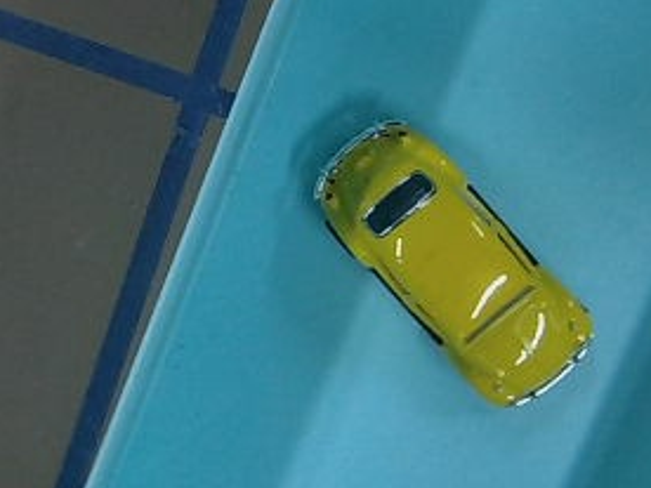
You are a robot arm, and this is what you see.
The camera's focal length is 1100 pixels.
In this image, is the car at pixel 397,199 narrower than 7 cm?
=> yes
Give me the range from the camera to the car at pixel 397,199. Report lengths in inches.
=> 14.1 in
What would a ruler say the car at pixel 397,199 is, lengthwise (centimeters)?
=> 10.9 cm
